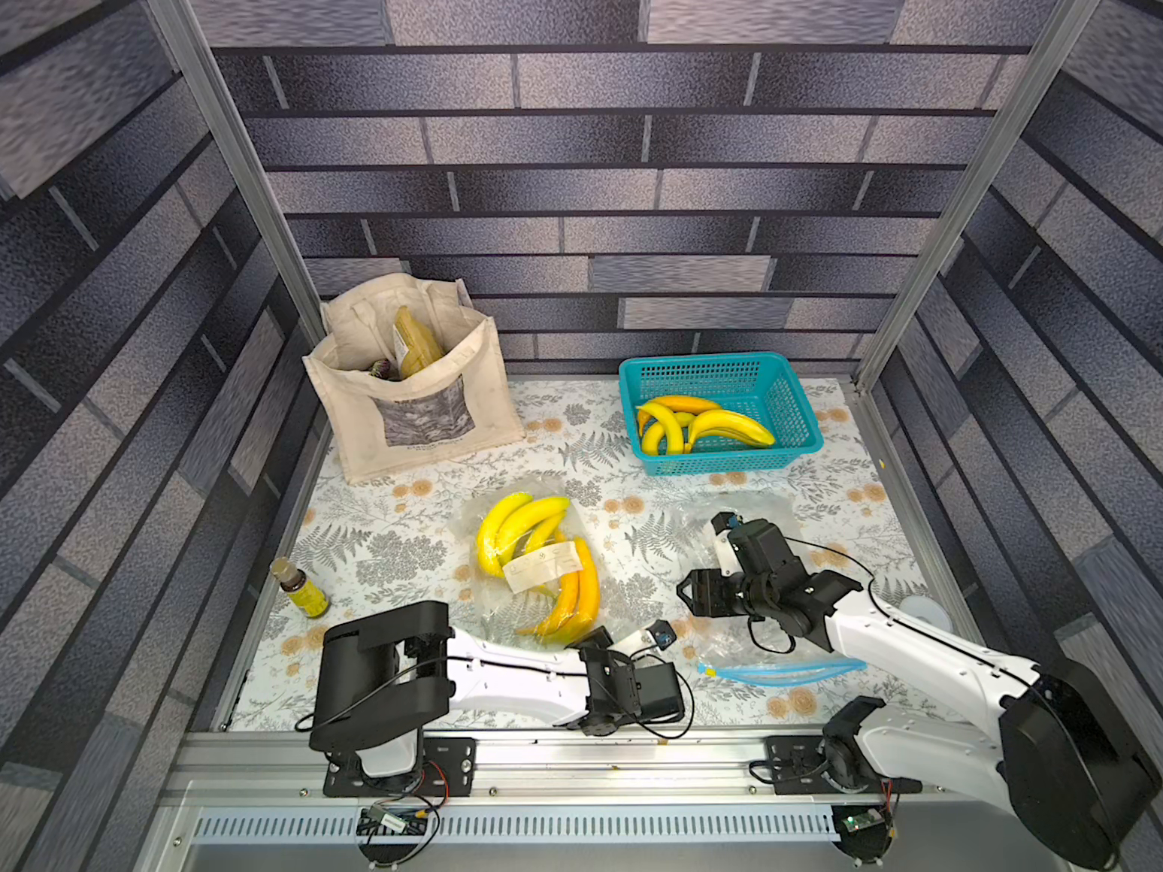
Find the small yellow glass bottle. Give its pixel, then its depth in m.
(308, 595), 0.840 m
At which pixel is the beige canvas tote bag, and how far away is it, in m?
(464, 403), 0.988 m
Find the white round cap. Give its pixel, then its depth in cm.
(924, 608), 84.3 cm
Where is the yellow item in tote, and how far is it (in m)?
(423, 346), 0.957 m
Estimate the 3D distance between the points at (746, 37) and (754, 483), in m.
0.729
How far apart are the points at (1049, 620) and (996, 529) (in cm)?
14.8
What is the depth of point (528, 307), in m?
1.134
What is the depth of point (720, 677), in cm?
81.9
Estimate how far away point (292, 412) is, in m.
1.058
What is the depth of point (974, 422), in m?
0.930
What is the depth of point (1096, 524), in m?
0.709
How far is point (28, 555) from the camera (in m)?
0.546
